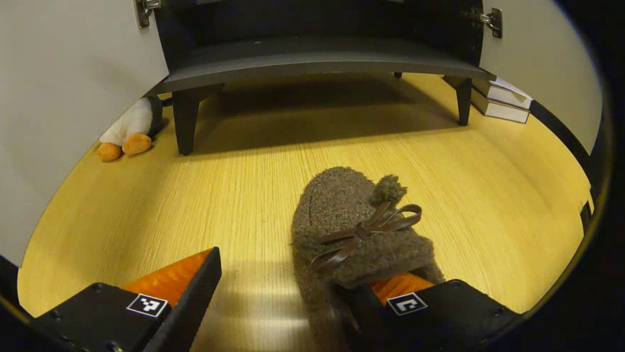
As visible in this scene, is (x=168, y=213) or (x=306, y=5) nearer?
(x=168, y=213)

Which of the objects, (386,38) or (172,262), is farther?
(386,38)

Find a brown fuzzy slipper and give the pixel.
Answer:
[351, 230]

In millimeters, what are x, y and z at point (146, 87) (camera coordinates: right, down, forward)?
(-145, -87, 145)

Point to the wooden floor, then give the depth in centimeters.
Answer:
[227,194], 22.8 centimeters

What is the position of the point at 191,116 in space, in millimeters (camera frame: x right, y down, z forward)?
(-154, -84, 248)

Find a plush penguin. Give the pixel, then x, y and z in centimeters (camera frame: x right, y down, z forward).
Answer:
[131, 131], at (-28.6, -7.5, 26.6)

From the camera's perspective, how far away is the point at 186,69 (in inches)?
8.36

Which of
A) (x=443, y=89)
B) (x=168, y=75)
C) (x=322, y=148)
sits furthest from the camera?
(x=443, y=89)

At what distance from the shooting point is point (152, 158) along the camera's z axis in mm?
269

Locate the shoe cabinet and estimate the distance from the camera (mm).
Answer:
[320, 57], 221 mm

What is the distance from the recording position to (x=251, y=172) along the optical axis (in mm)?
254

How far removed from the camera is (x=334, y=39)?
31.4 centimetres

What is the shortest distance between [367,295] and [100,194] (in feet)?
1.118

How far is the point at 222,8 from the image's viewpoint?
0.978 ft

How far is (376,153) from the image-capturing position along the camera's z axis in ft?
0.900

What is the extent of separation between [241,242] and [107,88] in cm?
18.2

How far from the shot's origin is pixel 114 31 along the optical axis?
0.259ft

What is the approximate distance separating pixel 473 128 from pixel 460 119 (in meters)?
0.035

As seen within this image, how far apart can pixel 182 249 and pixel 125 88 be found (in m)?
0.169

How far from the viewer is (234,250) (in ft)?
0.599
